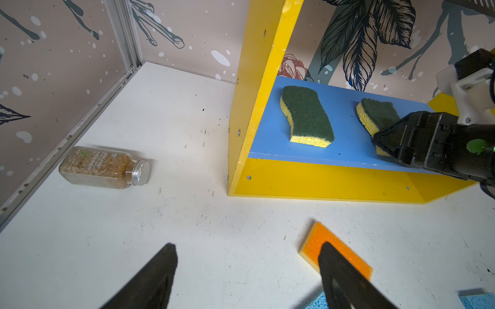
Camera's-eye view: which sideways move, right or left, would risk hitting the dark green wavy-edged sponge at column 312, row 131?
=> right
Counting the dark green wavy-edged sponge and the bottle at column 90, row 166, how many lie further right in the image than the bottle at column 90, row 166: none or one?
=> one
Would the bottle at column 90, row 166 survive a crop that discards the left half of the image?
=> no
